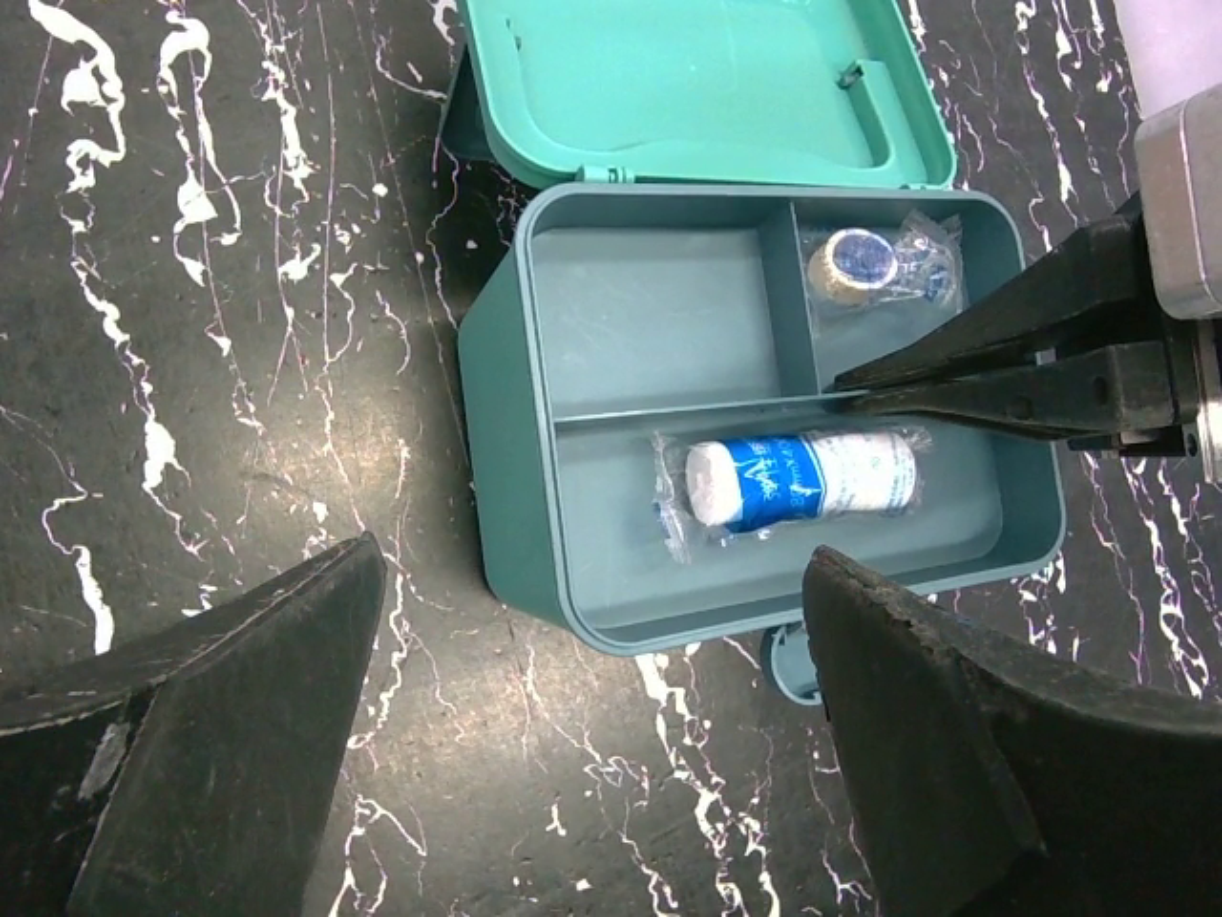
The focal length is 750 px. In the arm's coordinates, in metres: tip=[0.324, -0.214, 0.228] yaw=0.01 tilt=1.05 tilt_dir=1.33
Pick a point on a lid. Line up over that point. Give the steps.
Lid: pixel (676, 90)
Going straight down, the gripper lands at: (409, 556)
Gap right in the picture ≈ 0.091 m
Gap up in the picture ≈ 0.199 m
Picture right, in the arm's axes = (cos(yaw), sin(yaw)) = (cos(0.01), sin(0.01)) = (1.000, 0.010)
Picture up, in the arm's axes = (-sin(yaw), cos(yaw)) = (-0.010, 1.000)
Move = gap right * picture right + gap up * picture up = 0.091 * (1.000, 0.010) + 0.199 * (-0.010, 1.000) = (0.089, 0.200) m
Goal = tip + move = (0.324, -0.214) + (0.089, 0.200) = (0.413, -0.014) m
Length of the move = sqrt(0.089^2 + 0.200^2) = 0.219 m
Lined up before the move (within 0.02 m)? 0.219 >= 0.02, so no
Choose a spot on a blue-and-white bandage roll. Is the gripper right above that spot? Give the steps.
Blue-and-white bandage roll: pixel (749, 486)
Going straight down, the gripper lands at: (409, 556)
Gap right in the picture ≈ 0.091 m
Gap up in the picture ≈ 0.025 m
Picture right, in the arm's axes = (cos(yaw), sin(yaw)) = (cos(0.01), sin(0.01)) = (1.000, 0.010)
Picture up, in the arm's axes = (-sin(yaw), cos(yaw)) = (-0.010, 1.000)
Move = gap right * picture right + gap up * picture up = 0.091 * (1.000, 0.010) + 0.025 * (-0.010, 1.000) = (0.091, 0.026) m
Goal = tip + move = (0.324, -0.214) + (0.091, 0.026) = (0.415, -0.188) m
Length of the move = sqrt(0.091^2 + 0.026^2) = 0.095 m
Lined up (within 0.02 m)? 0.095 >= 0.02, so no
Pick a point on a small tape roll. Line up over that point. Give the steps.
Small tape roll: pixel (854, 262)
Going straight down, the gripper lands at: (409, 556)
Gap right in the picture ≈ 0.144 m
Gap up in the picture ≈ 0.115 m
Picture right, in the arm's axes = (cos(yaw), sin(yaw)) = (cos(0.01), sin(0.01)) = (1.000, 0.010)
Picture up, in the arm's axes = (-sin(yaw), cos(yaw)) = (-0.010, 1.000)
Move = gap right * picture right + gap up * picture up = 0.144 * (1.000, 0.010) + 0.115 * (-0.010, 1.000) = (0.143, 0.116) m
Goal = tip + move = (0.324, -0.214) + (0.143, 0.116) = (0.467, -0.098) m
Length of the move = sqrt(0.143^2 + 0.116^2) = 0.184 m
Lined up before the move (within 0.02 m)? 0.184 >= 0.02, so no
